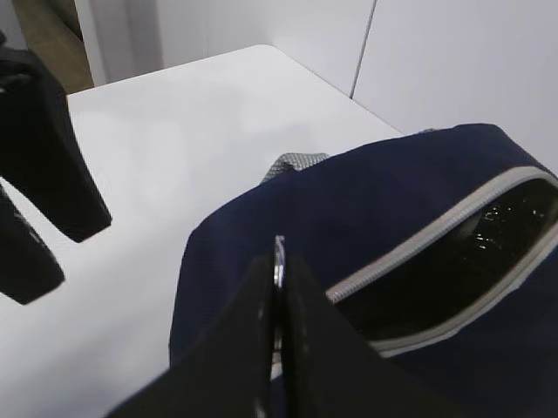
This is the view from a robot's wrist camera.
> Can you tell me which is farther away, the point at (188, 175) or the point at (338, 317)? Reply in plain English.
From the camera's viewpoint, the farther of the point at (188, 175) and the point at (338, 317) is the point at (188, 175).
> Give me the depth of the point at (83, 363). Reply in plain English.
The distance between the lens and the point at (83, 363) is 349 millimeters.
> the depth at the point at (44, 38)? Reply in plain English.
The point at (44, 38) appears at a camera distance of 2041 millimeters.
> Checking: how far is the point at (59, 15) from my camera right now? Reply in plain English.
In this image, the depth of the point at (59, 15) is roughly 2213 millimeters.
> how far is the point at (59, 15) from the point at (188, 175) in real life
Reply in plain English.
Taking depth into account, the point at (188, 175) and the point at (59, 15) are 2180 millimeters apart.
> Depth-wise, the point at (106, 37) or the point at (452, 97): which comes first? Reply in plain English.
Weighing the point at (106, 37) against the point at (452, 97) for camera distance, the nearer is the point at (452, 97).
